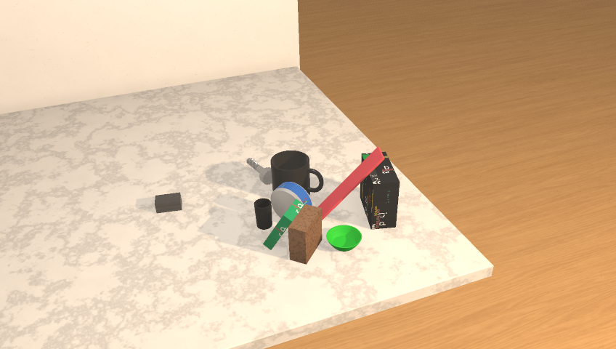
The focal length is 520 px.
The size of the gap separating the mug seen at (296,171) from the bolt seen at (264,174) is 1.4 cm.
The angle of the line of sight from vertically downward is 57°.
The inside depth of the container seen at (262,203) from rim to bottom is 5.3 cm.
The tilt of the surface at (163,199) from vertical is 88°.
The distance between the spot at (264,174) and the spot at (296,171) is 11.1 cm.
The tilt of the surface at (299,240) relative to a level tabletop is 90°.
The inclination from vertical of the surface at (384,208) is 0°.
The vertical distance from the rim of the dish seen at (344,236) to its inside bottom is 1.7 cm.
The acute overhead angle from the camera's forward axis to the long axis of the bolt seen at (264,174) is 35°.
